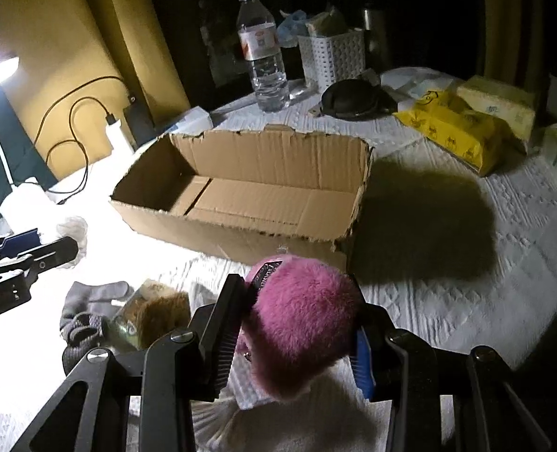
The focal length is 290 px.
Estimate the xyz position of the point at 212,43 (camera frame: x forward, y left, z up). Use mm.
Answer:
(511, 142, 375)

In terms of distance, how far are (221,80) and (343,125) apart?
12.82 inches

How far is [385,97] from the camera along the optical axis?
42.1 centimetres

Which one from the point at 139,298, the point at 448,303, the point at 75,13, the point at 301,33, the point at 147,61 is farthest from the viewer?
the point at 301,33

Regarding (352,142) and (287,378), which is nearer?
(287,378)

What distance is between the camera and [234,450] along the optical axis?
0.473 ft

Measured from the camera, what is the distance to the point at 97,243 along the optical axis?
334 mm

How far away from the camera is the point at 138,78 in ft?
1.340

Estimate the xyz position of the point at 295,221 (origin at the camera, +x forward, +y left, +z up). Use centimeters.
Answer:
(29.7, -1.7, 0.4)

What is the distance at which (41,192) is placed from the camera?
376 mm

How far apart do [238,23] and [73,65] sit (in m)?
0.279

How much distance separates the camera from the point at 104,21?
30.8 cm

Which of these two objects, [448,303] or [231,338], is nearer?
[231,338]

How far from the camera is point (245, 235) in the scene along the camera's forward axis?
21.6 centimetres

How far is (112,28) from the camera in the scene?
322 mm

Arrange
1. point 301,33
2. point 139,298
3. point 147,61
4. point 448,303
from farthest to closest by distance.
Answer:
point 301,33 > point 147,61 > point 139,298 > point 448,303

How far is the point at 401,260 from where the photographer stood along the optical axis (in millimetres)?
244

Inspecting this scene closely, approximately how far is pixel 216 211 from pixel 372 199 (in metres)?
0.173

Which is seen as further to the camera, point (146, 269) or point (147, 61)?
point (147, 61)

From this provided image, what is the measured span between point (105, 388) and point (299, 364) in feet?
0.195

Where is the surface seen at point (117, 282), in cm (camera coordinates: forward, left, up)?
(27.6, 17.2, -6.3)

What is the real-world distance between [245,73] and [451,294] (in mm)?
645

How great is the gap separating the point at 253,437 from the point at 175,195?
0.960 feet
